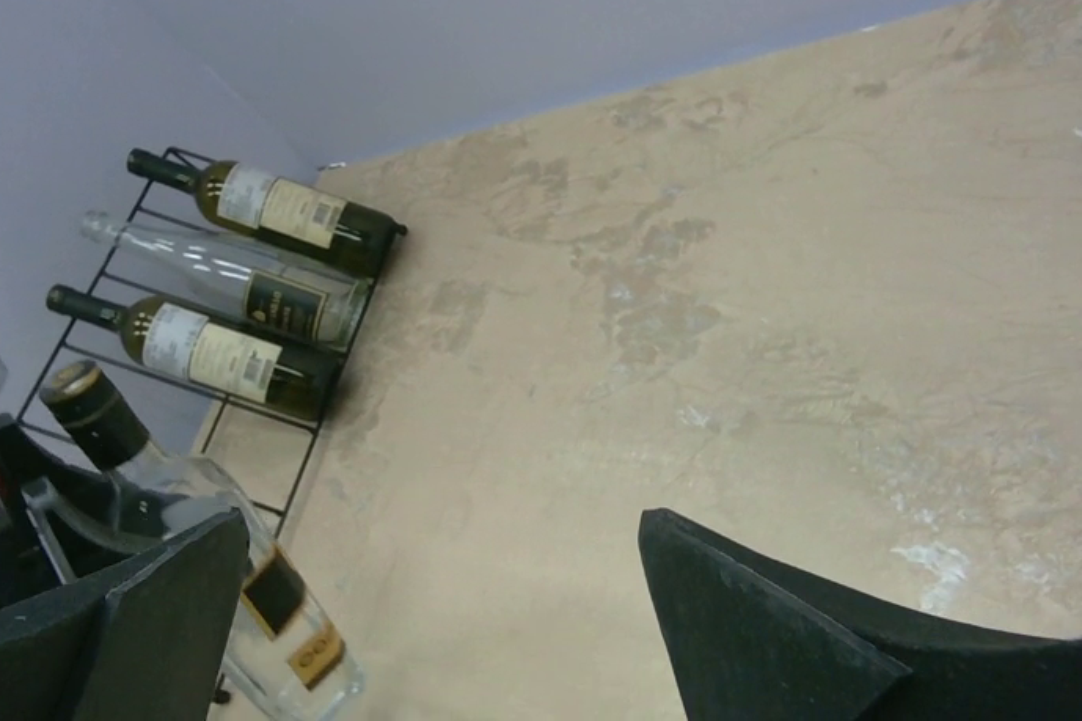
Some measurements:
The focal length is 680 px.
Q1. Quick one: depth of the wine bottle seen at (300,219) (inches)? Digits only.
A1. 28.1

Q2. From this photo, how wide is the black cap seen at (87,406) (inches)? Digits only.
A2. 1.1

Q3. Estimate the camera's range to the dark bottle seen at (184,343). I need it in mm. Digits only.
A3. 649

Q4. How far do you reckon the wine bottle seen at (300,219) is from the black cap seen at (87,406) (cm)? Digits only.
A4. 43.3

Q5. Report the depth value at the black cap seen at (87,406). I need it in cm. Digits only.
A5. 31.3

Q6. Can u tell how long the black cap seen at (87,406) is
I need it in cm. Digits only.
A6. 5.2

